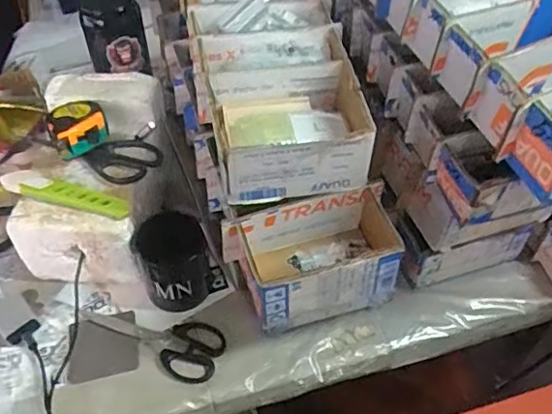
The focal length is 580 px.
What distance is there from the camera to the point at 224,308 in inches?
28.01

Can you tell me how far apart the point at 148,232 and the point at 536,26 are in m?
0.472

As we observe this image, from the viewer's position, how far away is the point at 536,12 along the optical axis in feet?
1.920

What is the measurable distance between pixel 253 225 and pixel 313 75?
0.188 meters

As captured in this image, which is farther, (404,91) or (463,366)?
(463,366)

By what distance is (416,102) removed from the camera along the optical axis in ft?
1.994

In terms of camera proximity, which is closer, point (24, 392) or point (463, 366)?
point (24, 392)

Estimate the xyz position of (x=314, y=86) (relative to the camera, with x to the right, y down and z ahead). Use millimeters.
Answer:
(44, -139, 666)

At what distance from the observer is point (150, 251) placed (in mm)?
656

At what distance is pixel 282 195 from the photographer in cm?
60.8

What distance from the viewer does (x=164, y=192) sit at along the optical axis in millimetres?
812

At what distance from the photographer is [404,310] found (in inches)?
27.84

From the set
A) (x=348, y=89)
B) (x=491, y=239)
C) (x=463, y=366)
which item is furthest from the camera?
(x=463, y=366)

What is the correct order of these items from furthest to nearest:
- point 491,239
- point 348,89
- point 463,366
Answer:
1. point 463,366
2. point 491,239
3. point 348,89

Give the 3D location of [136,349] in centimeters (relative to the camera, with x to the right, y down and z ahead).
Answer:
(-16.3, 16.6, 67.1)

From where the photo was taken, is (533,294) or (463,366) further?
(463,366)

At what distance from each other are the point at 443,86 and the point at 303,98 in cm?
15.9

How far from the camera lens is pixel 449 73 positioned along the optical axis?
591 millimetres

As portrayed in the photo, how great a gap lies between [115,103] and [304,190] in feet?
0.986

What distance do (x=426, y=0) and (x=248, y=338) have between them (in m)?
0.423

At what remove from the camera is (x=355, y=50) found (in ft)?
2.558

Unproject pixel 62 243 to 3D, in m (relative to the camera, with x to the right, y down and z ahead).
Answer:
(-0.249, 0.042, 0.672)

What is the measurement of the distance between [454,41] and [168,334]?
1.489ft
